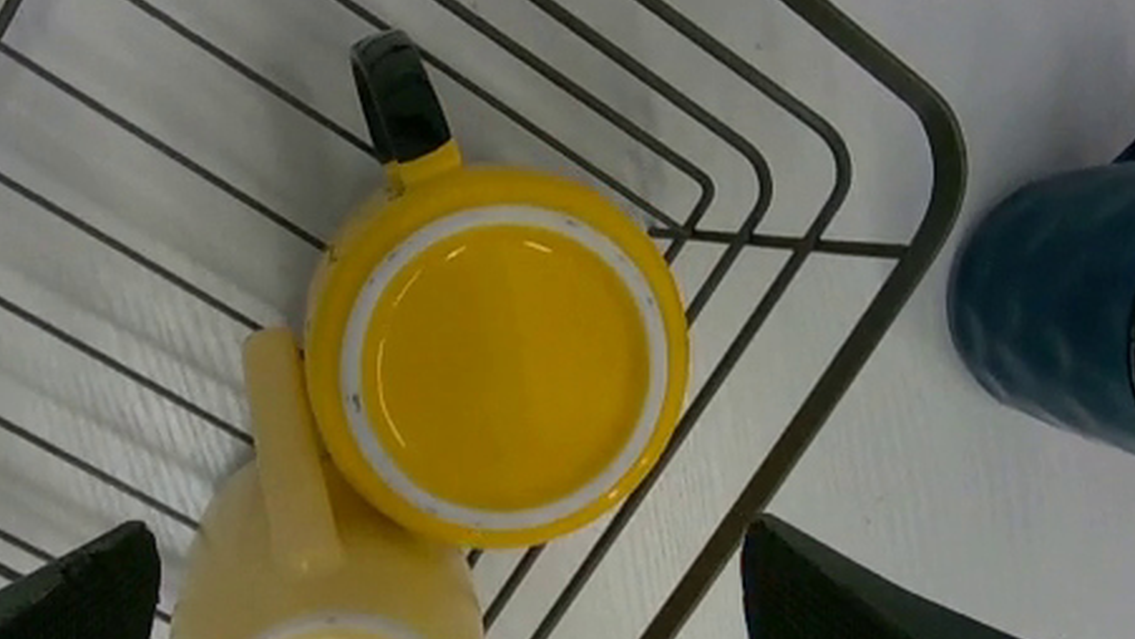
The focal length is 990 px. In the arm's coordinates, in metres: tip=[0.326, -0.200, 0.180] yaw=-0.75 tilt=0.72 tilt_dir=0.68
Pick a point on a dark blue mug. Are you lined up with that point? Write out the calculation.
Dark blue mug: pixel (1095, 298)
Where the gripper would land if it went straight down: (412, 459)
Offset right in the picture ≈ 0.185 m
Offset up in the picture ≈ 0.030 m
Picture right, in the arm's axes = (cos(yaw), sin(yaw)) = (cos(-0.75), sin(-0.75)) = (0.732, -0.682)
Picture up, in the arm's axes = (-sin(yaw), cos(yaw)) = (0.682, 0.732)
Move = offset right · picture right + offset up · picture up = 0.185 · (0.732, -0.682) + 0.030 · (0.682, 0.732) = (0.156, -0.104) m
New position = tip + move = (0.326, -0.200) + (0.156, -0.104) = (0.482, -0.304) m
Length of the move = √(0.156² + (-0.104)²) = 0.187 m
Lined up (within 0.02 m)? 0.187 ≥ 0.02, so no
